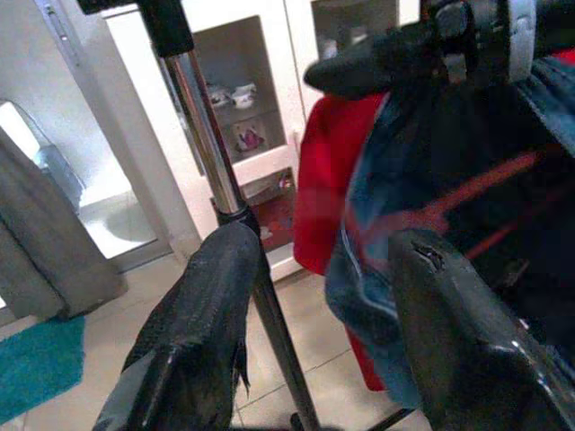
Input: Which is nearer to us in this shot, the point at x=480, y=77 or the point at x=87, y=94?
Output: the point at x=480, y=77
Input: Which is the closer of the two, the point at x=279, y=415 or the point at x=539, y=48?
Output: the point at x=539, y=48
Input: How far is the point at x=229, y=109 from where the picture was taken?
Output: 94.4 centimetres
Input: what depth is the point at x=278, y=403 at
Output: 93.3 centimetres
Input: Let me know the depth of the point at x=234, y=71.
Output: 90.8 centimetres
